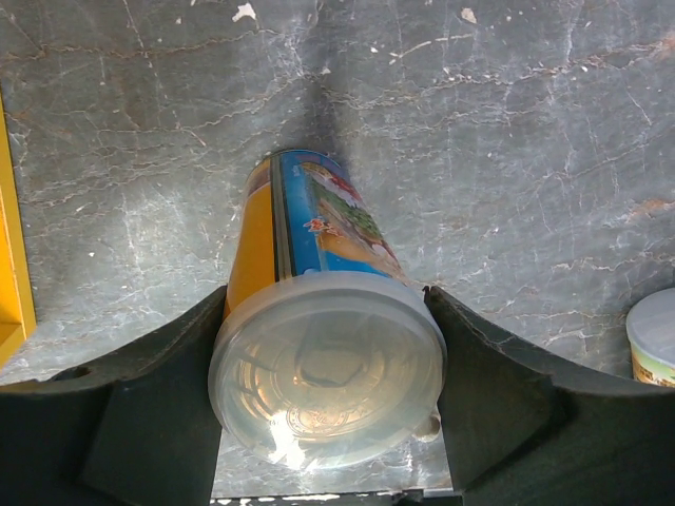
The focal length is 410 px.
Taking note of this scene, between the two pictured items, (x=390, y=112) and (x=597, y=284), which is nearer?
(x=390, y=112)

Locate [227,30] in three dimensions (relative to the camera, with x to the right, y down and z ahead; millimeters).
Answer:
(-53, -107, 195)

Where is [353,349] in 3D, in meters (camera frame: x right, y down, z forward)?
(0.004, 0.023, 0.101)

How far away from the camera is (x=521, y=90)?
0.226 meters

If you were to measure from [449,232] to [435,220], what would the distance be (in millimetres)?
13

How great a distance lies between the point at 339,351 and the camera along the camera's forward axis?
100 millimetres

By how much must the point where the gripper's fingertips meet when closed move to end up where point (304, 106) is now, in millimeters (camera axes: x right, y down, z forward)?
(-15, -94, 65)

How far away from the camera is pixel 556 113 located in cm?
23.4

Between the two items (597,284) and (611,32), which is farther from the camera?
(597,284)

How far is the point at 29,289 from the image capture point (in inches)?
9.21

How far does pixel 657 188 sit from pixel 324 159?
0.220 meters

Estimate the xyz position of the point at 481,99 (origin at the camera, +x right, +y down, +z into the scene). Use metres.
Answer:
(0.079, -0.085, 0.225)

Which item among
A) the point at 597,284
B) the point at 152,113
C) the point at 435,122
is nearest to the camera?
the point at 152,113

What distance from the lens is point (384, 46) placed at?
207 mm

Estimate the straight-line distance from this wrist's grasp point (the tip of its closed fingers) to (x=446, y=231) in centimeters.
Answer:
13.2

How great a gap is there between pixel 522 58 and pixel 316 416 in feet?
0.697

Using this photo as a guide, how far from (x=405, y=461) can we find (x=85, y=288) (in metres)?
0.276

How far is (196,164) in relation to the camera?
22.0 centimetres

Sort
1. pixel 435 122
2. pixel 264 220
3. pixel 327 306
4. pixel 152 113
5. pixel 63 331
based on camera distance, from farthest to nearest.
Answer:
pixel 63 331 → pixel 435 122 → pixel 152 113 → pixel 264 220 → pixel 327 306

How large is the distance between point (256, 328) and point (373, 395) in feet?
0.117

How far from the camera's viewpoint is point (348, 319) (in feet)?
0.320

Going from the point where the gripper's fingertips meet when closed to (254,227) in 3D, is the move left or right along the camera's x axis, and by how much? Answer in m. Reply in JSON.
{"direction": "left", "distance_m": 0.027}

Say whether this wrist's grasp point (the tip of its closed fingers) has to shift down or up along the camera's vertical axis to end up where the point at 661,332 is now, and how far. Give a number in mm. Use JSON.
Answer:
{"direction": "down", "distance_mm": 35}

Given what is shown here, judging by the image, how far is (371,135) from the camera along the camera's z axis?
0.226m

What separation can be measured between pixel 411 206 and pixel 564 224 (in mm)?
106

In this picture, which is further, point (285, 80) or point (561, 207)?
point (561, 207)

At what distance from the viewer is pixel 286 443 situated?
10.9cm
